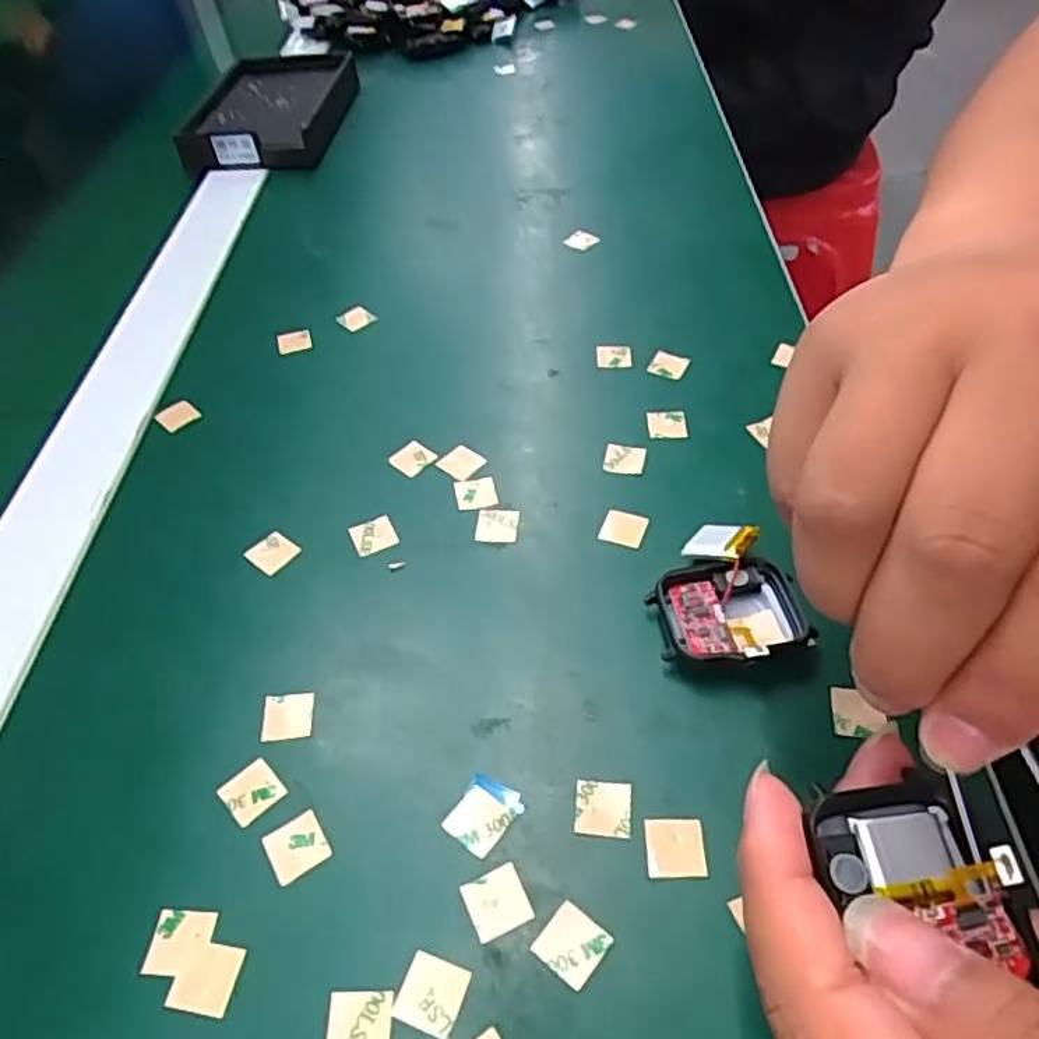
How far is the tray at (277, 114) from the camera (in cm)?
54.1
